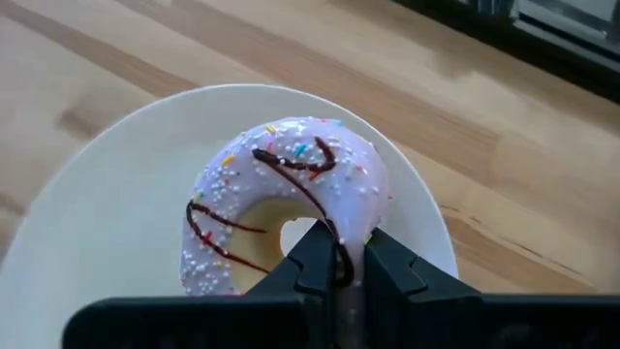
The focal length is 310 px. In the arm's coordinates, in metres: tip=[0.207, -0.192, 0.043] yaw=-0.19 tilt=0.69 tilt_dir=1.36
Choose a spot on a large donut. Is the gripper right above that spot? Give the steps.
Large donut: at (290, 194)
Where the gripper would land: (344, 229)
Gap right in the image ≈ -0.018 m
Gap up in the image ≈ 0.008 m
Image right, in the arm's axes = (cos(yaw), sin(yaw)) = (cos(-0.19), sin(-0.19)) = (0.982, -0.189)
Image up, in the arm's axes = (-sin(yaw), cos(yaw)) = (0.189, 0.982)
Move = gap right × image right + gap up × image up = -0.018 × (0.982, -0.189) + 0.008 × (0.189, 0.982) = (-0.016, 0.011) m
Goal = tip + move = (0.207, -0.192) + (-0.016, 0.011) = (0.191, -0.181) m
Distance to move = √((-0.016)² + 0.011²) = 0.019 m
Lined up (within 0.02 m)? 0.019 < 0.02, so yes
